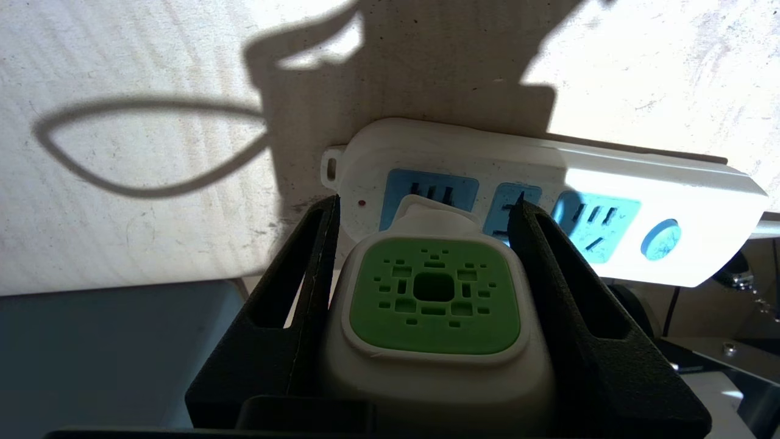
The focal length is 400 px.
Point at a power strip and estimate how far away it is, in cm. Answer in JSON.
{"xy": [656, 214], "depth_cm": 15.6}
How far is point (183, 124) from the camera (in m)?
0.163
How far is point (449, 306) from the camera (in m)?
0.080
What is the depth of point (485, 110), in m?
0.159
